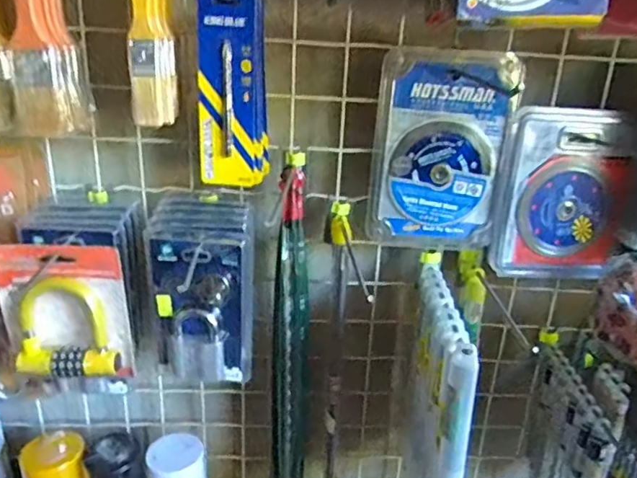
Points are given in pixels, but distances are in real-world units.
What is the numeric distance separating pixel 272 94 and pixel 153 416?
0.43 m

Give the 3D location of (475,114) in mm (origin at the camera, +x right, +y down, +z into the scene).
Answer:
(154, -121, 526)

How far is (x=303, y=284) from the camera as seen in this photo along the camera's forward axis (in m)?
0.57

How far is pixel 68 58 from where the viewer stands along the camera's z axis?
0.47m

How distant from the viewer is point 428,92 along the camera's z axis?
518 mm

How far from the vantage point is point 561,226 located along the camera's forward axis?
1.836 feet

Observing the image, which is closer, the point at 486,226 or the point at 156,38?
the point at 156,38

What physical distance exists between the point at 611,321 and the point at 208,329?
0.39 metres

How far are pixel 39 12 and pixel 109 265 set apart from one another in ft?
0.68

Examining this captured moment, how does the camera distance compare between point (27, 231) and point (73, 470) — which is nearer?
point (27, 231)

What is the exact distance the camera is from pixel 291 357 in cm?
59.1

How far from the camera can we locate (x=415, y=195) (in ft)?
1.80

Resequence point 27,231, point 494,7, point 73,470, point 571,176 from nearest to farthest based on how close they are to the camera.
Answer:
point 494,7
point 27,231
point 571,176
point 73,470

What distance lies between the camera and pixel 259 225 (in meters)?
0.60

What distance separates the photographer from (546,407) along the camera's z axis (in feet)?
2.01

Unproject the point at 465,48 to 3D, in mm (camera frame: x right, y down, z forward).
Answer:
(142, -182, 521)

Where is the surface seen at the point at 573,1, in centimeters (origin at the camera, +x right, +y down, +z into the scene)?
(14.9, -13.8, 31.4)

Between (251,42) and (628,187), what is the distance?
0.38 metres

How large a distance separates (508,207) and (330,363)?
0.28m

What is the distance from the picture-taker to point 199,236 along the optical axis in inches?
19.44

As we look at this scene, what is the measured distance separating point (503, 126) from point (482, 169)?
4.6 centimetres

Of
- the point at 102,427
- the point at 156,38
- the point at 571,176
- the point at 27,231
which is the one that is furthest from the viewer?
the point at 102,427

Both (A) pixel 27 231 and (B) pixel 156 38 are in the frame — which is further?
(A) pixel 27 231
